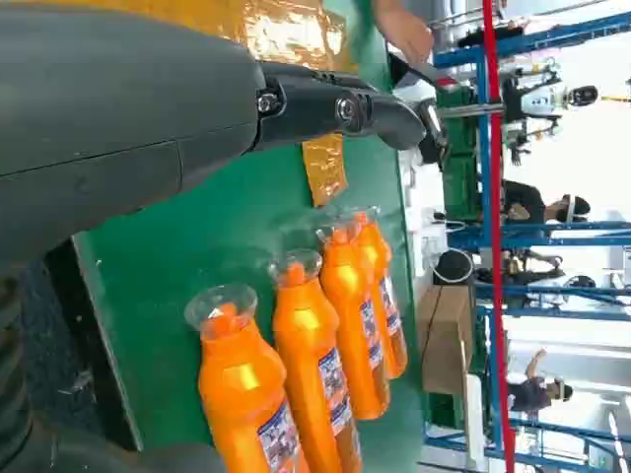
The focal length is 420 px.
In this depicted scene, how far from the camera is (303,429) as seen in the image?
1.482 feet

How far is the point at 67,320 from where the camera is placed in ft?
0.957

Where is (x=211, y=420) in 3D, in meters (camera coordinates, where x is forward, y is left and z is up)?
(0.355, 0.088, -0.156)

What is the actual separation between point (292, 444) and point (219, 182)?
0.258m

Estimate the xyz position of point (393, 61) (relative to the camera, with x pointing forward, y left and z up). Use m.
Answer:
(0.962, -0.178, 0.398)

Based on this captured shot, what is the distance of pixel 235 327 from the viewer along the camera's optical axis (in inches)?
13.81

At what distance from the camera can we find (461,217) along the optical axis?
2.553m

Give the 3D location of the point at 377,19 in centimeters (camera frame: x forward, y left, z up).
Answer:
(86.1, -12.6, 44.4)

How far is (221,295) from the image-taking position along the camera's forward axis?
1.202ft

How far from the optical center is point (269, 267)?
18.30 inches

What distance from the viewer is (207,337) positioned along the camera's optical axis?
34.9 cm

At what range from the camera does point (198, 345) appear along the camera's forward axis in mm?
373

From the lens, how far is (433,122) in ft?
3.712
